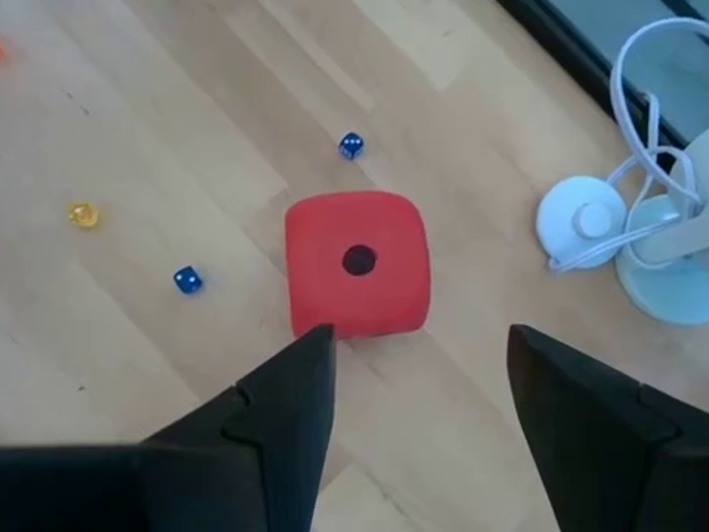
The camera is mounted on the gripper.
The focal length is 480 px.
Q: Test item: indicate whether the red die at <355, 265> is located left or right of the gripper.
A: left
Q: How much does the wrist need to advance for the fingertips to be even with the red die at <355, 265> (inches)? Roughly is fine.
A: 6
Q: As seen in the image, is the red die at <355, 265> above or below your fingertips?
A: above
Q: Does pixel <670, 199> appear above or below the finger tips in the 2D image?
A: above
